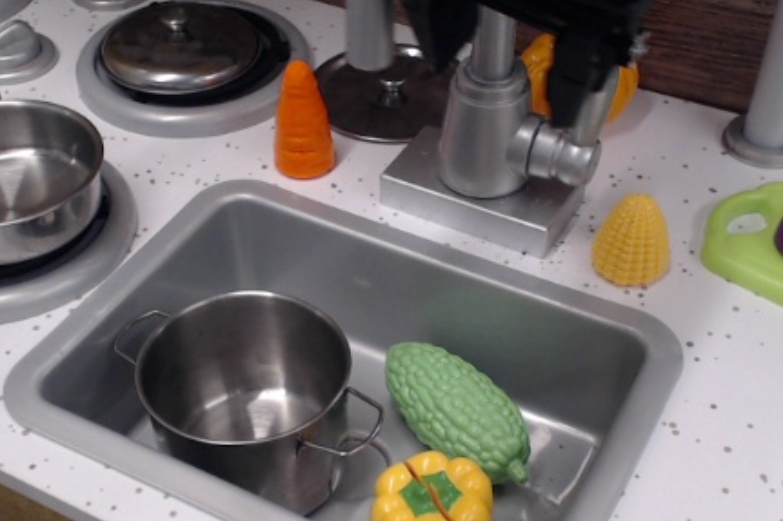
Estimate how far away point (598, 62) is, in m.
0.36
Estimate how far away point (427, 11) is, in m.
0.40
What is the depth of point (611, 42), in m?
0.35
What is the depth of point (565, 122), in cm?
39.2
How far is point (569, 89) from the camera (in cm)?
37.3
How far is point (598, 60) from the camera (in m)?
0.36
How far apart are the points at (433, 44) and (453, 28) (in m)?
0.01
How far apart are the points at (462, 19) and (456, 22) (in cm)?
0.4
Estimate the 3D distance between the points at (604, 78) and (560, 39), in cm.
4.5
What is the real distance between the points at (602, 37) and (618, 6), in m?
0.02
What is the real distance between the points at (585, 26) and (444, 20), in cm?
7.5
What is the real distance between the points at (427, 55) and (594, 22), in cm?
8.2
